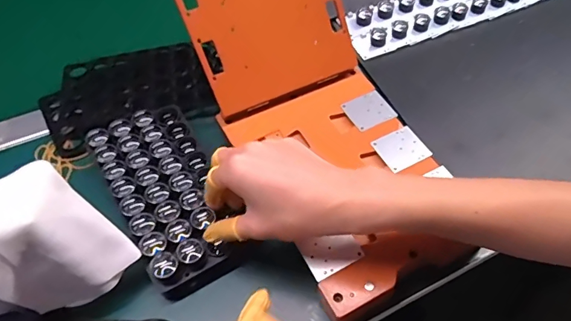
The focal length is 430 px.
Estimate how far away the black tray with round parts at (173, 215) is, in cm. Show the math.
Edges: (128, 115), (211, 282)
Real span ≈ 18.0 cm
Span in pixels = √((211 − 128)² + (282 − 115)²) = 186 px
Distance = focal length × real span ÷ span in pixels = 430 × 18.0 ÷ 186 = 41.6 cm
